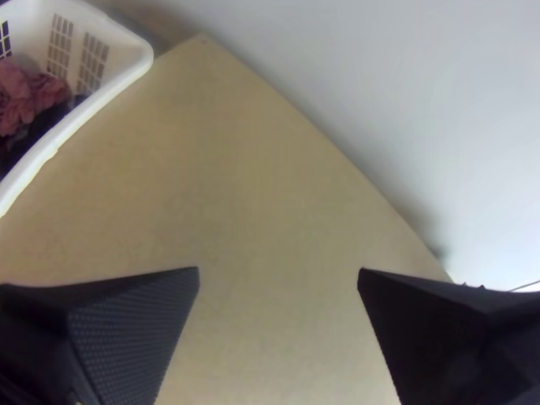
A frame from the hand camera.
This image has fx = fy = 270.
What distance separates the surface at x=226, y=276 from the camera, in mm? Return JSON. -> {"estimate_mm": 322}
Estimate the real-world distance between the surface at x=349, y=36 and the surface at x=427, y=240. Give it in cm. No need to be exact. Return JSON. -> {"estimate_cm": 72}
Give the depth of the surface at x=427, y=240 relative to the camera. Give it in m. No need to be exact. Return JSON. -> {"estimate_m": 0.84}
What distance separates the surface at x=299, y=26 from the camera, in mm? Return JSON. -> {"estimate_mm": 501}
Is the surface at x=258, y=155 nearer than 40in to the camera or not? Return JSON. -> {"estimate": true}
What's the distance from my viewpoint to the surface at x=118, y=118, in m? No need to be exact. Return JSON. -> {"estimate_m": 0.31}
